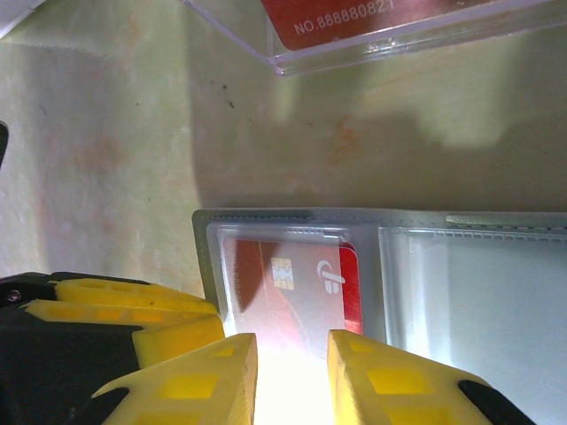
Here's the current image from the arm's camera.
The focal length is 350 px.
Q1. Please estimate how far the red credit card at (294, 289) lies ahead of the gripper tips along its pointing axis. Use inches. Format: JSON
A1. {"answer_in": 0.9}

